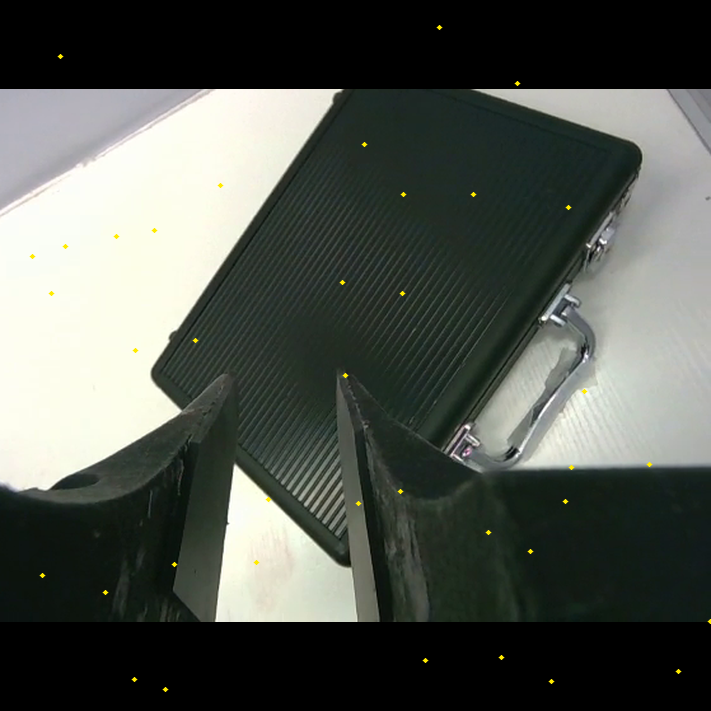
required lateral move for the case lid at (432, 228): right
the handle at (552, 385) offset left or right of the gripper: right by 0.16 m
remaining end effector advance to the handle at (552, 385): 0.09 m
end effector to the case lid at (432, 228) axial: 0.17 m
